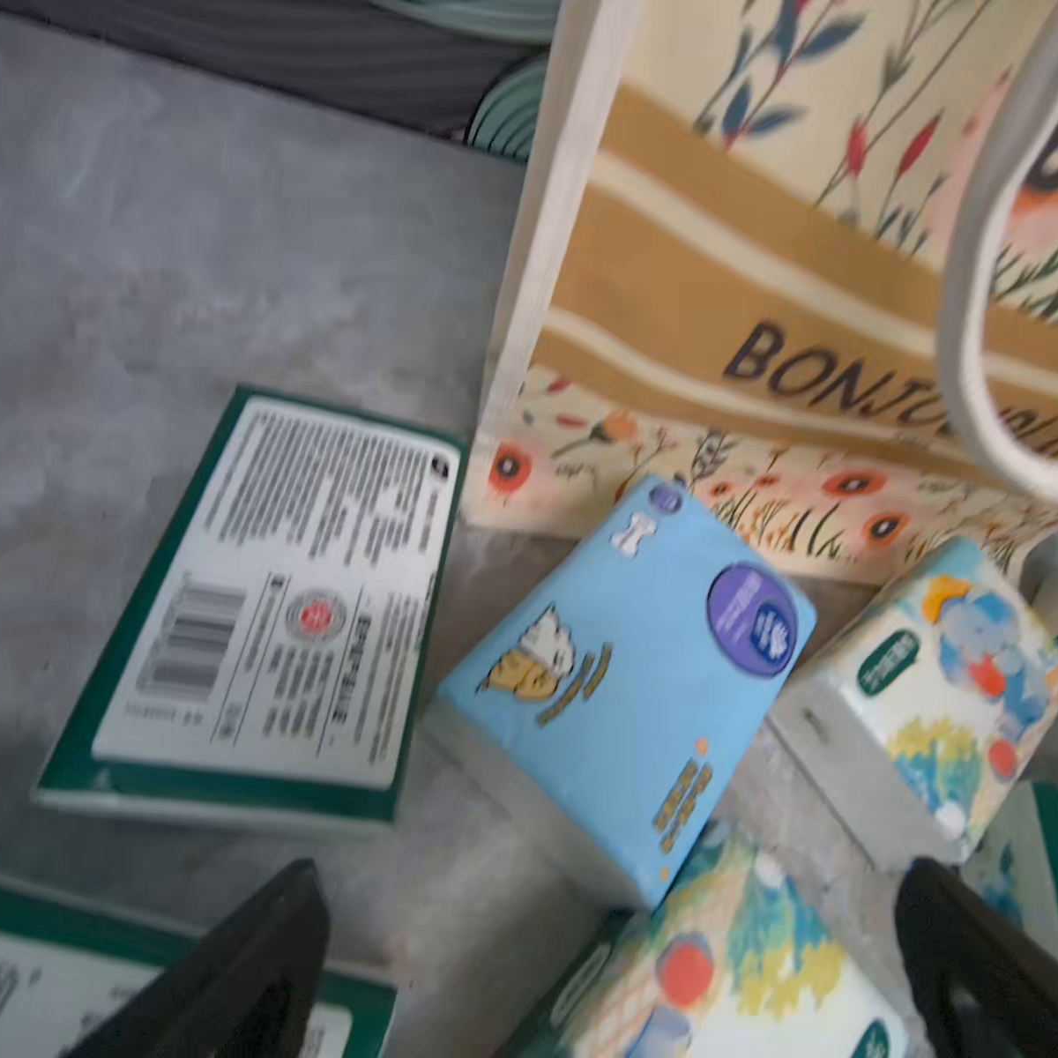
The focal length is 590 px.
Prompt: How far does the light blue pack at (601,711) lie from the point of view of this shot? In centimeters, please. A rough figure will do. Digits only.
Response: 21

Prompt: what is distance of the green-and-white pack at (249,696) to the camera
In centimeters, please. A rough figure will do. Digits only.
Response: 17

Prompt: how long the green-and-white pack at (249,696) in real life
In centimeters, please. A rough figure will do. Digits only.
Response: 14

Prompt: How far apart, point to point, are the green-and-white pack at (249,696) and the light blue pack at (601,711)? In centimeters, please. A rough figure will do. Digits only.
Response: 11

